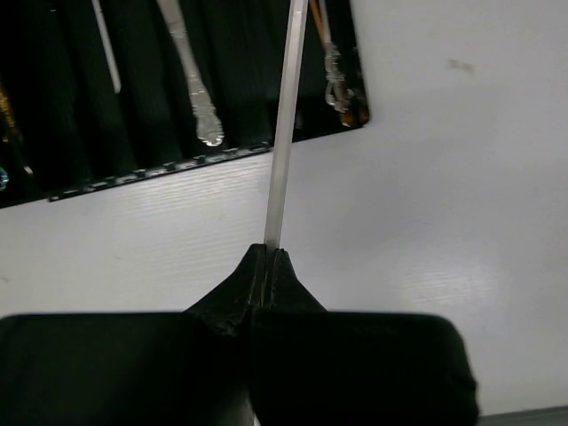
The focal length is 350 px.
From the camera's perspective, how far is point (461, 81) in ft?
1.096

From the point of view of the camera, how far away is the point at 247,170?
0.348 metres

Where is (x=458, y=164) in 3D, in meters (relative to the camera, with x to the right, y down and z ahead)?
(0.175, -0.052, 0.348)

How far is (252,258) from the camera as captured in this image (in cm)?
12.6

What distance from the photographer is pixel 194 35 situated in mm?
322

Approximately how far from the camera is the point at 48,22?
12.60 inches

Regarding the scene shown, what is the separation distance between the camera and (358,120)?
31.7 centimetres

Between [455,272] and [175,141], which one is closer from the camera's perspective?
[175,141]

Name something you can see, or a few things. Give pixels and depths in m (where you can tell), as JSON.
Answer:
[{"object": "copper utensil", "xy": [335, 84], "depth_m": 0.328}, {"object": "tray", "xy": [160, 167], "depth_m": 0.298}, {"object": "silver utensil", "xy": [197, 89], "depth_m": 0.328}, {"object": "thin pale stick", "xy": [282, 133]}]

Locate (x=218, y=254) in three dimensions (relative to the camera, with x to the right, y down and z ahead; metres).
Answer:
(-0.068, 0.039, 0.363)

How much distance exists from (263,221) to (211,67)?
0.510ft

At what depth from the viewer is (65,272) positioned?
1.202ft

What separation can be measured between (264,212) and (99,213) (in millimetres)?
169

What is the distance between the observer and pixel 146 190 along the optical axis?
1.153ft

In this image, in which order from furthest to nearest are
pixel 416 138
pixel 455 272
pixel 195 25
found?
pixel 455 272 → pixel 416 138 → pixel 195 25

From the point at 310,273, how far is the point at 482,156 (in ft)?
0.689

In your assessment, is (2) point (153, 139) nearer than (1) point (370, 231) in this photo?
Yes

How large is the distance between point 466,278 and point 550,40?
0.244m
